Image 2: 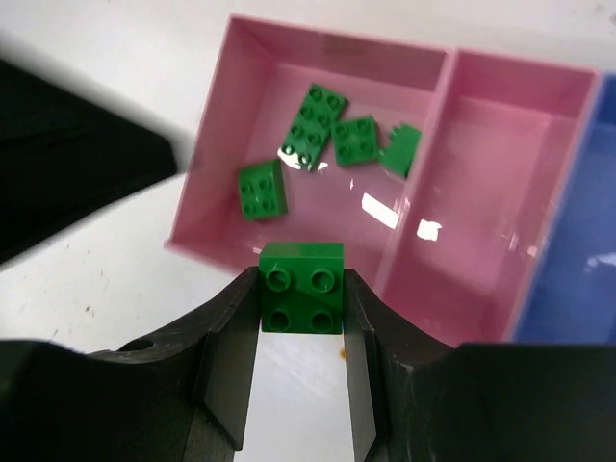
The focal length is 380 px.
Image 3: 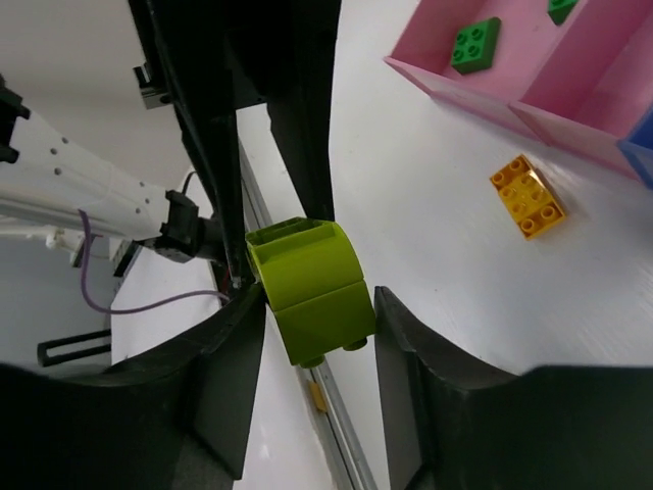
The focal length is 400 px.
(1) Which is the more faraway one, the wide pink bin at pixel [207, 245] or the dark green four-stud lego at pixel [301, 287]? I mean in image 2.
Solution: The wide pink bin
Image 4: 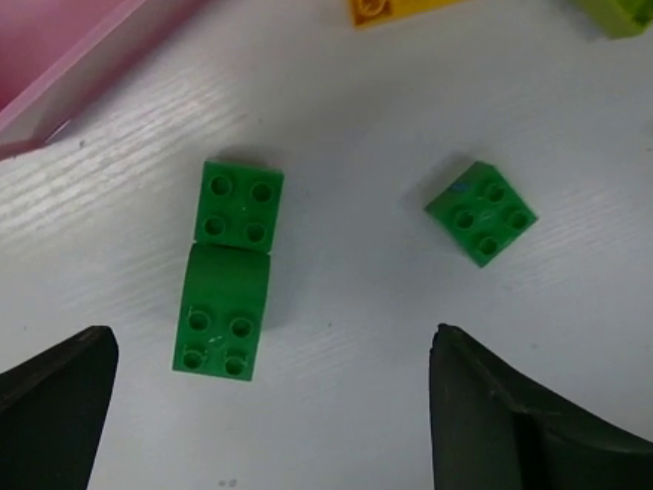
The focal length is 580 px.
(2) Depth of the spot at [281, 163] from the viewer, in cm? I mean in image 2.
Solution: 31.4 centimeters
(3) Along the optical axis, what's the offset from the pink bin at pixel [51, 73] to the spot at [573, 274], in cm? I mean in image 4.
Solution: 11.8 centimeters
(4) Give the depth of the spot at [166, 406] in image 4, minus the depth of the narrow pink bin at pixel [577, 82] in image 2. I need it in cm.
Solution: 7.1 centimeters
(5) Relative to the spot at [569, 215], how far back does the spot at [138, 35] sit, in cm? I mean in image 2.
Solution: 11.2 centimeters
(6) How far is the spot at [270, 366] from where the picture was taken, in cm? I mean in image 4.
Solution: 27.5 centimeters
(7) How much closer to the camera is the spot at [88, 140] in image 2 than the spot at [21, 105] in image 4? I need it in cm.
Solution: 5.8 centimeters
